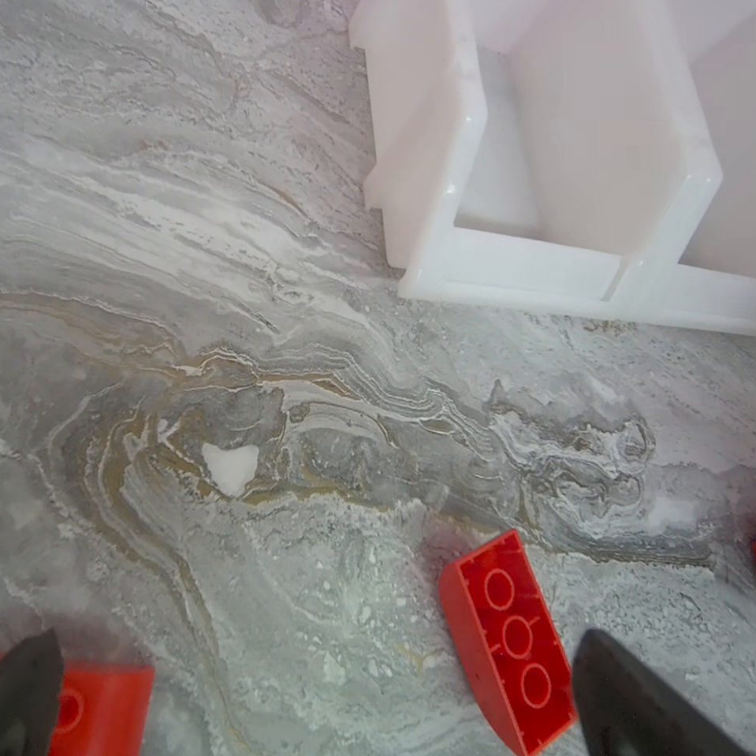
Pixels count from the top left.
If you swept your gaze across the photo from one side edge to the other, which edge, left or right, should you start from to reach the red lego near (104, 692) as late as possible?
[A] right [B] left
-> A
Taking x as the pixel column, increasing rightward, which object would argmax over x return: the small red square plastic brick near (504, 633) or the red lego near (104, 692)?
[A] the red lego [B] the small red square plastic brick
-> B
